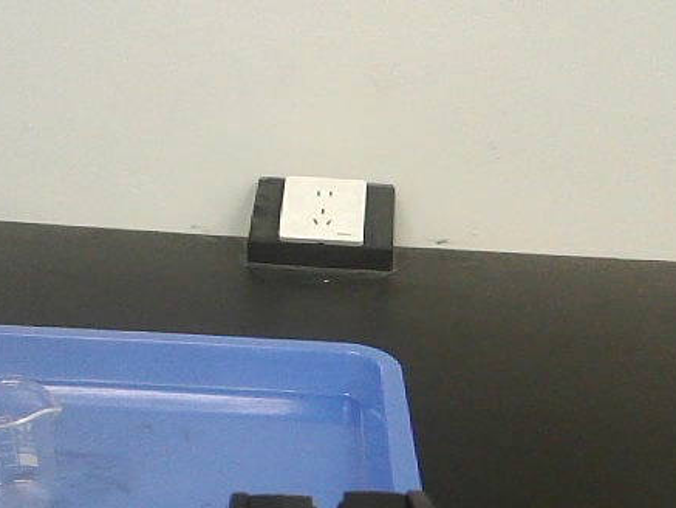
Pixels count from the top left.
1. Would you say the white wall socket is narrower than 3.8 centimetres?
no
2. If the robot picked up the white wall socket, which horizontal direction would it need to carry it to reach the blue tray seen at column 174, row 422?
left
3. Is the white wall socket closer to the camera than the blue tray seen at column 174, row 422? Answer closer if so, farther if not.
farther
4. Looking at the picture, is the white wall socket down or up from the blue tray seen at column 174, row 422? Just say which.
up
